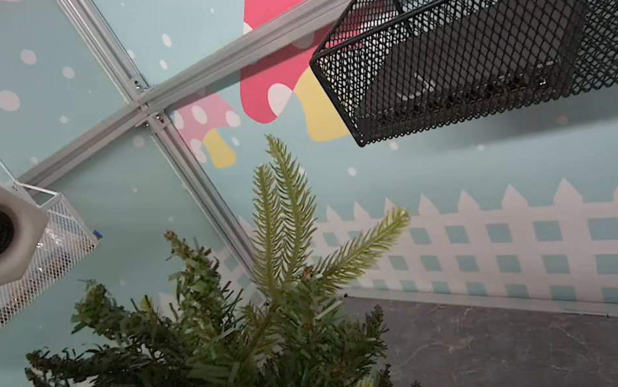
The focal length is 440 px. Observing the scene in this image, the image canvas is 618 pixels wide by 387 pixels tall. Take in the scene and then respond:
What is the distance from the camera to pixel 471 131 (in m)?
0.517

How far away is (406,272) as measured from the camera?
70.7 cm

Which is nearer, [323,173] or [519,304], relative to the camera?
[519,304]

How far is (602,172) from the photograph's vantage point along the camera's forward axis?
450 mm

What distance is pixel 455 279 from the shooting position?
0.653m

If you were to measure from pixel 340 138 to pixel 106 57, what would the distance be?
0.428 metres

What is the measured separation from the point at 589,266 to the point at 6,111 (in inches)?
32.60

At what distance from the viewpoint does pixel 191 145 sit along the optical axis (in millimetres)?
856

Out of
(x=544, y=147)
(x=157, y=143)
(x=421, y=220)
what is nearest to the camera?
(x=544, y=147)

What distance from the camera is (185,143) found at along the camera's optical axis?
2.817 ft

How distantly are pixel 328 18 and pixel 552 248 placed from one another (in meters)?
0.374

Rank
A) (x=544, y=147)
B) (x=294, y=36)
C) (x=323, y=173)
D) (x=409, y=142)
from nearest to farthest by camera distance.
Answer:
(x=544, y=147)
(x=294, y=36)
(x=409, y=142)
(x=323, y=173)

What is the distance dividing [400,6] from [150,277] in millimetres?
609

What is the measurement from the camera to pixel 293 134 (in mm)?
690

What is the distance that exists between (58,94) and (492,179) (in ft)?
2.180

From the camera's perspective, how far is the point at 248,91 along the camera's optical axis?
69.1 cm

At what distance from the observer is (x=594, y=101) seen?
424 millimetres

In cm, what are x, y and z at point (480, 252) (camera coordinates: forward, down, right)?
(60.0, 7.8, 24.4)

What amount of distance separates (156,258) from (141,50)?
33.3 cm

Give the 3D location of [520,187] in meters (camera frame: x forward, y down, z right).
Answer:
(0.513, -0.006, 0.255)

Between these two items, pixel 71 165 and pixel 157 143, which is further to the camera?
pixel 157 143

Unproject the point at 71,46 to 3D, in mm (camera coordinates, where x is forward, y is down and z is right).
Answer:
(761, -215, -378)
